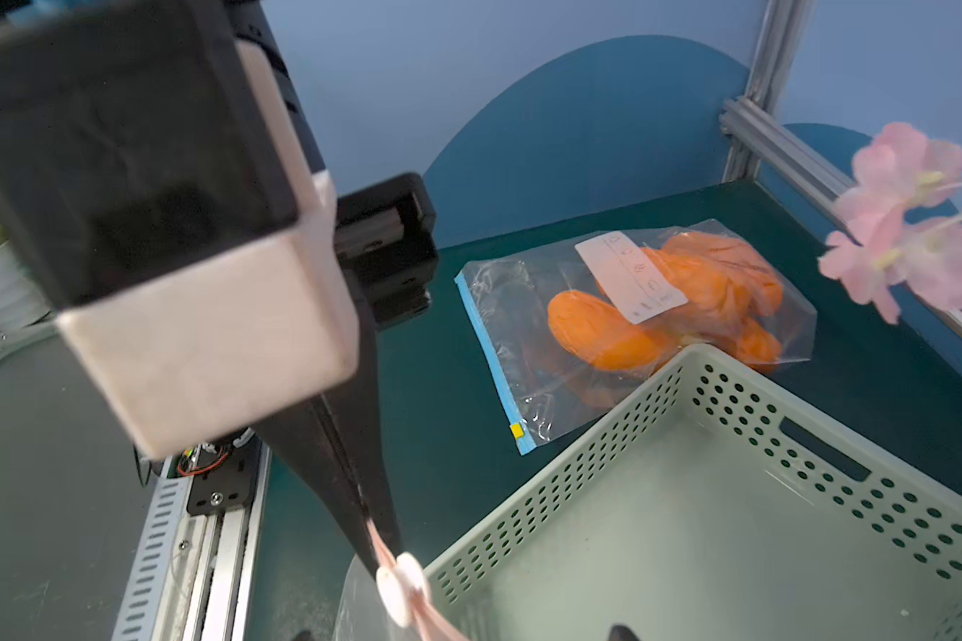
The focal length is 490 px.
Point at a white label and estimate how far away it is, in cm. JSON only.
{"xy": [632, 276], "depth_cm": 50.9}
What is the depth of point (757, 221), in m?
0.68
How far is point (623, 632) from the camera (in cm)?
9.2
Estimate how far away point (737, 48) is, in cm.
65.3
